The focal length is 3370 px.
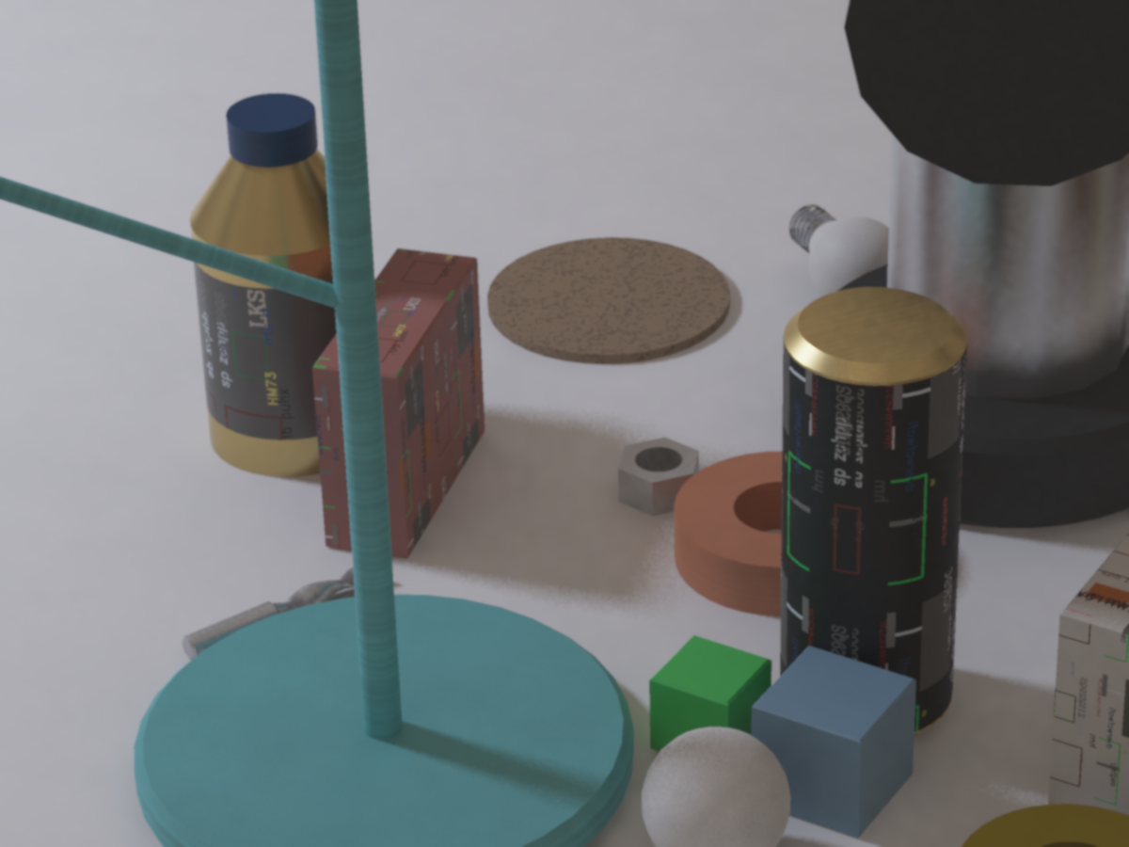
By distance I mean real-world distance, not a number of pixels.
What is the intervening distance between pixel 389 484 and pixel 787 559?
0.523 ft

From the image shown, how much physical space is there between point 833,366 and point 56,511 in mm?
318

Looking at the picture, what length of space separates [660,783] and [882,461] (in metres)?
0.112

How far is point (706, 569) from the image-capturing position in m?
1.089

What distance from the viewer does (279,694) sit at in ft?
3.383

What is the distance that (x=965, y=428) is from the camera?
111.4 cm

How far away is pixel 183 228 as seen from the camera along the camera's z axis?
1326mm

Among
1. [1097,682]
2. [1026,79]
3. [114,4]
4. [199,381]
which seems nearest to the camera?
[1097,682]

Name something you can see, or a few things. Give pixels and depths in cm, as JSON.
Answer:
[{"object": "nut", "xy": [655, 474], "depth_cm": 113.5}, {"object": "box", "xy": [413, 393], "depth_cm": 110.1}]

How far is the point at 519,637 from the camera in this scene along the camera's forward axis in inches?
41.49

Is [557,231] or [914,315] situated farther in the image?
[557,231]

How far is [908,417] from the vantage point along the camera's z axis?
3.153 feet

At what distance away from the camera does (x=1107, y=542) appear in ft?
3.665

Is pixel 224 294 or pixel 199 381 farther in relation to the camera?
pixel 199 381

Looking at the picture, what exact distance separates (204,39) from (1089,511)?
0.527m

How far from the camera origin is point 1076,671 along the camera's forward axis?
38.03 inches

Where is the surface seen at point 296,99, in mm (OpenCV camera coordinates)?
(-90, -109, 1135)

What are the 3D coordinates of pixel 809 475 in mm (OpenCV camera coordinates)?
(71, 15, 980)
